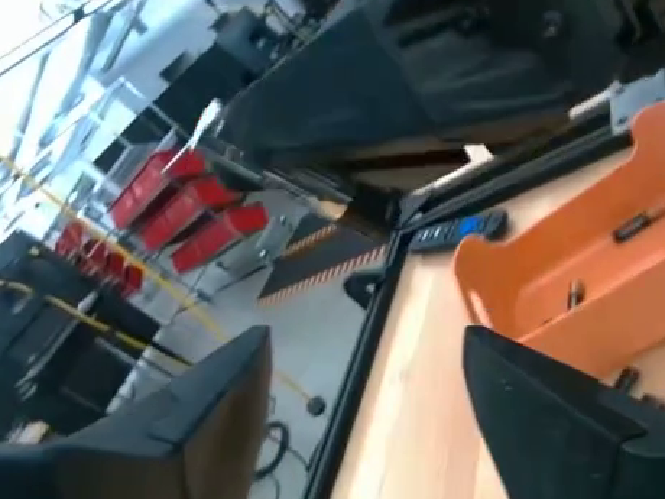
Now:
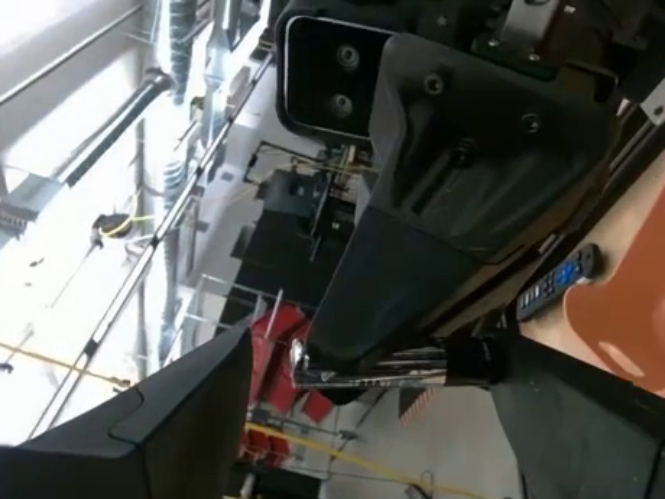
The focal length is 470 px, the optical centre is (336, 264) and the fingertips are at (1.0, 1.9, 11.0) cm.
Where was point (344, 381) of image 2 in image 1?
[249, 167]
